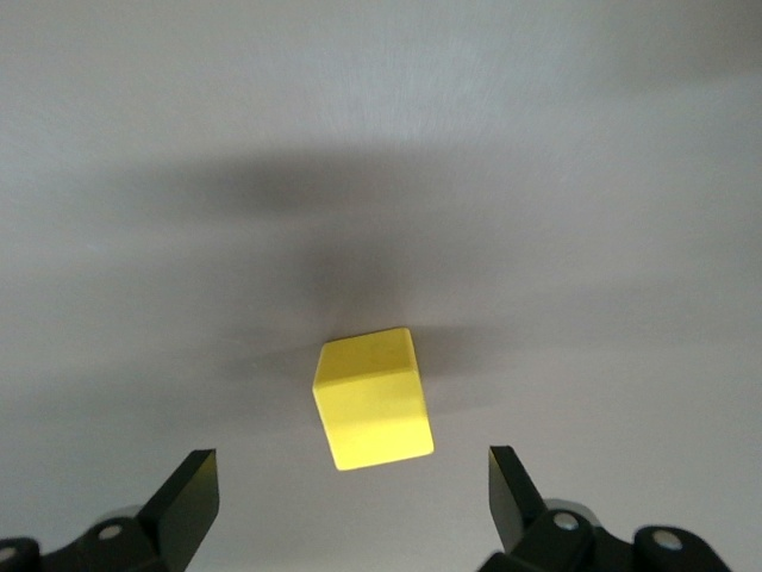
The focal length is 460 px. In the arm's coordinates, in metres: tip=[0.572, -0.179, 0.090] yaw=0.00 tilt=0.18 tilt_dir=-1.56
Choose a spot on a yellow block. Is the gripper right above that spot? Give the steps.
Yellow block: pixel (372, 399)
Spot straight below the gripper: (359, 382)
Error right in the image ≈ 0.006 m
Error up in the image ≈ -0.009 m
Image right, in the arm's axes = (cos(yaw), sin(yaw)) = (cos(0.00), sin(0.00)) = (1.000, 0.000)
Image up, in the arm's axes = (-sin(yaw), cos(yaw)) = (0.000, 1.000)
Move = error right × image right + error up × image up = 0.006 × (1.000, 0.000) + (-0.009) × (0.000, 1.000) = (0.006, -0.009) m
Goal = tip + move = (0.572, -0.179) + (0.006, -0.009) = (0.578, -0.188) m
Distance to move = √(0.006² + (-0.009)²) = 0.011 m
Lined up (within 0.02 m)? 0.011 < 0.02, so yes
